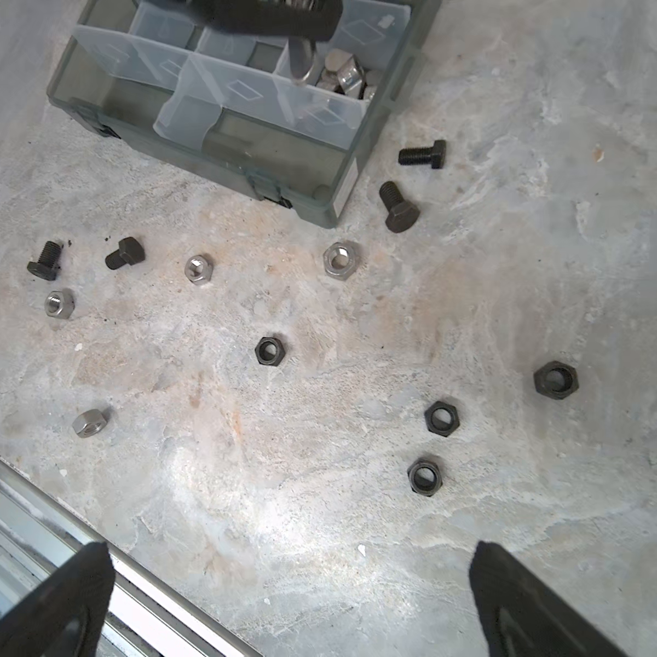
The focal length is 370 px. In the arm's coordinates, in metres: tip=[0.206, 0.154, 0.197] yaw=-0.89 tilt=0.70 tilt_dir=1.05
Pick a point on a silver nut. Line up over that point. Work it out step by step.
Silver nut: at (341, 256)
Spot straight below the gripper: (358, 472)
Offset right in the picture ≈ -0.006 m
Offset up in the picture ≈ 0.157 m
Picture right, in the arm's axes = (cos(yaw), sin(yaw)) = (cos(-0.89), sin(-0.89)) = (0.629, -0.777)
Picture up, in the arm's axes = (-sin(yaw), cos(yaw)) = (0.777, 0.629)
Move = offset right × picture right + offset up × picture up = -0.006 × (0.629, -0.777) + 0.157 × (0.777, 0.629) = (0.118, 0.103) m
Target = tip + move = (0.206, 0.154) + (0.118, 0.103) = (0.324, 0.257) m
Length of the move = √(0.118² + 0.103²) = 0.157 m
Lined up before the move (within 0.02 m)? 0.157 ≥ 0.02, so no
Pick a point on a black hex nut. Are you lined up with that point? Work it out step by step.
Black hex nut: at (557, 377)
Spot straight below the gripper: (358, 472)
Offset right in the picture ≈ 0.132 m
Offset up in the picture ≈ 0.060 m
Picture right, in the arm's axes = (cos(yaw), sin(yaw)) = (cos(-0.89), sin(-0.89)) = (0.629, -0.777)
Picture up, in the arm's axes = (-sin(yaw), cos(yaw)) = (0.777, 0.629)
Move = offset right × picture right + offset up × picture up = 0.132 × (0.629, -0.777) + 0.060 × (0.777, 0.629) = (0.130, -0.065) m
Target = tip + move = (0.206, 0.154) + (0.130, -0.065) = (0.336, 0.089) m
Length of the move = √(0.130² + (-0.065)²) = 0.145 m
Lined up (within 0.02 m)? 0.145 ≥ 0.02, so no
